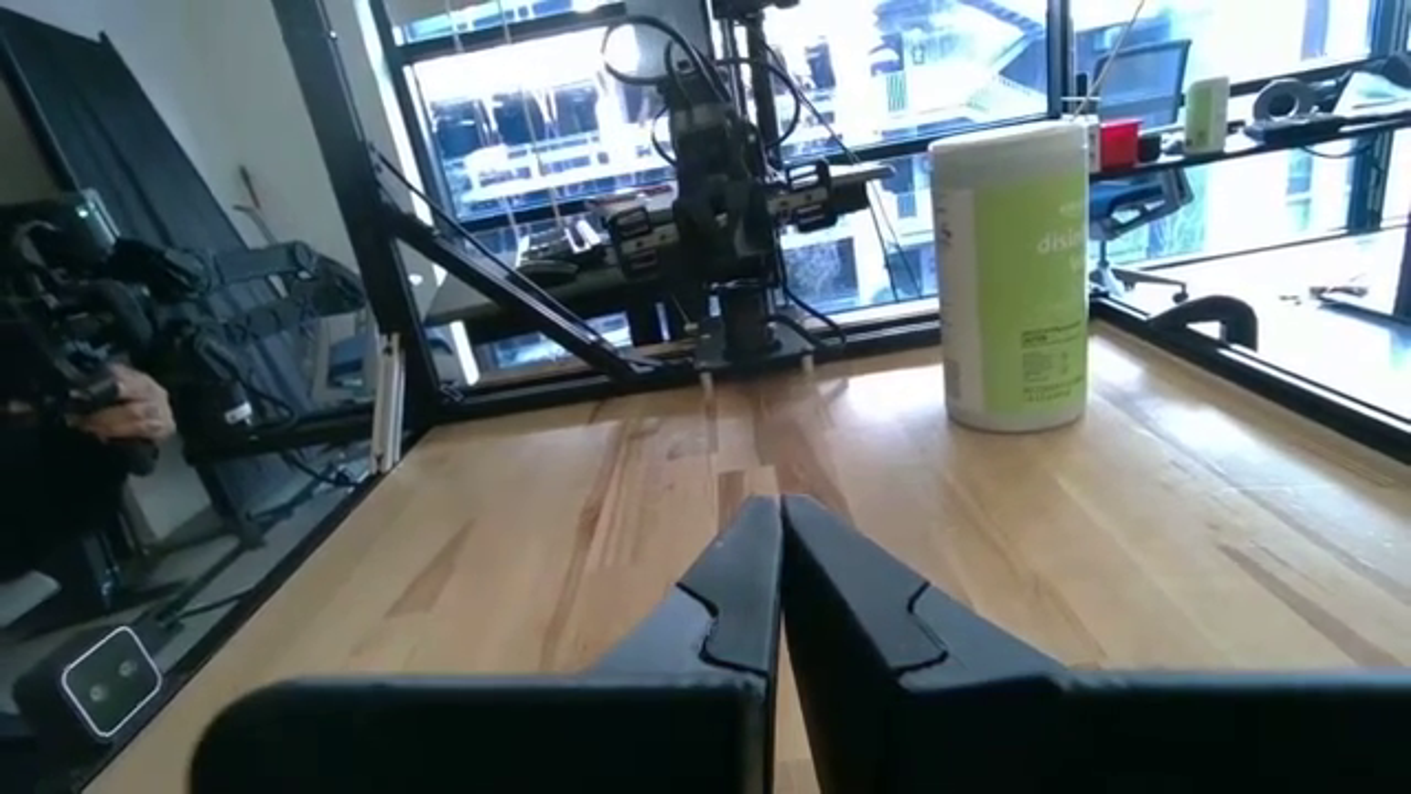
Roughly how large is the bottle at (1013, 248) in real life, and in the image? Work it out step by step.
Real size ≈ 21.3 cm
Edge pixels: (1006, 128), (1026, 431)
Size in pixels = √((1026 - 1006)² + (431 - 128)²) = 304 px
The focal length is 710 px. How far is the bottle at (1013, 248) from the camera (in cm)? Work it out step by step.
Distance from the camera = focal length · real size / size in pixels = 710 · 21.3 / 304 = 49.7 cm
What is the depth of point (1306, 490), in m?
0.401
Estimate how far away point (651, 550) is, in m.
0.461
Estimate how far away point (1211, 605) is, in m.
0.332
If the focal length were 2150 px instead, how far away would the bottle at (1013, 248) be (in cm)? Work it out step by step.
Distance from the camera = focal length · real size / size in pixels = 2150 · 21.3 / 304 = 150.6 cm
